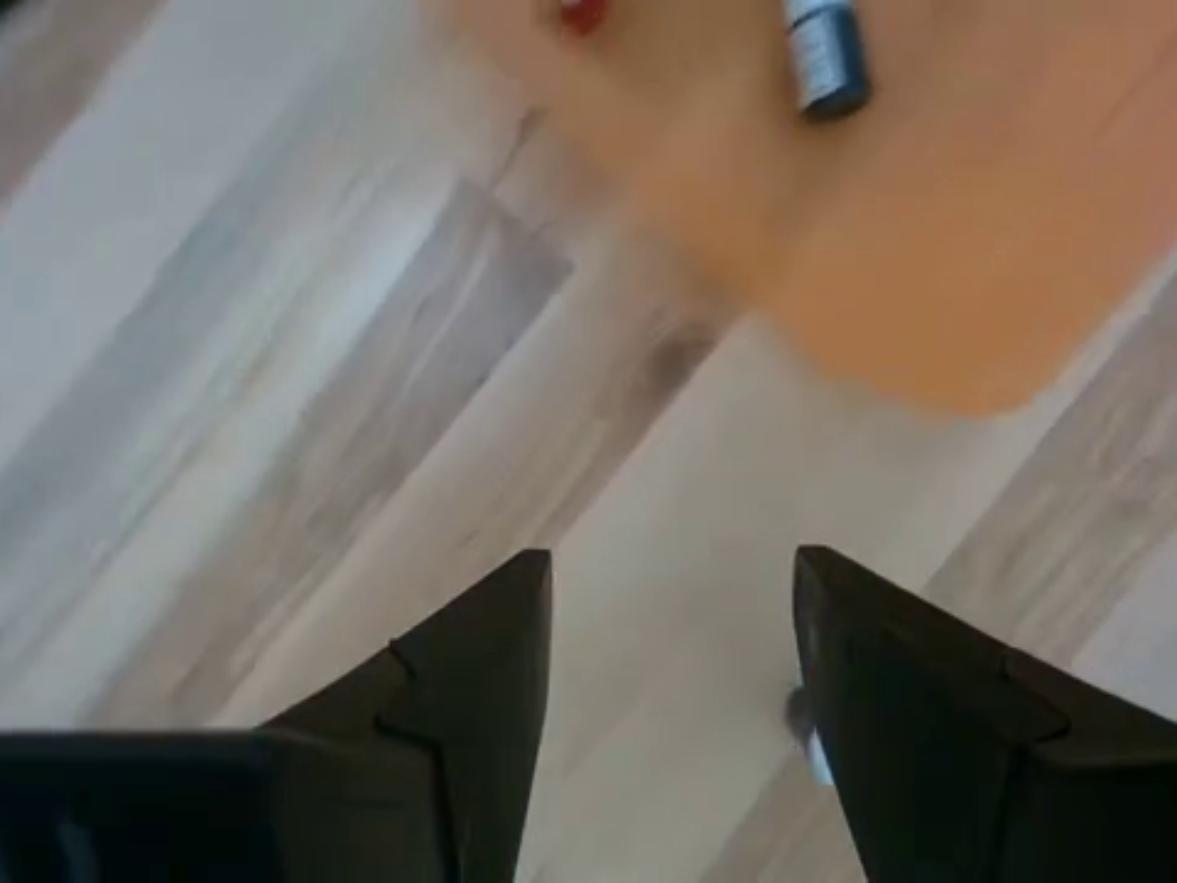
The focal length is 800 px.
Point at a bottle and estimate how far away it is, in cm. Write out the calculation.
Location: (822, 62)
Edges: (792, 63), (862, 50)
Size in pixels = sqrt((862 - 792)**2 + (63 - 50)**2) = 71 px
Real size ~ 1.8 cm
Distance = focal length * real size / size in pixels = 800 * 1.8 / 71 = 20.3 cm
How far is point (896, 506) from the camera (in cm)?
22.1
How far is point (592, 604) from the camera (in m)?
0.221
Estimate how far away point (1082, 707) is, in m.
0.062
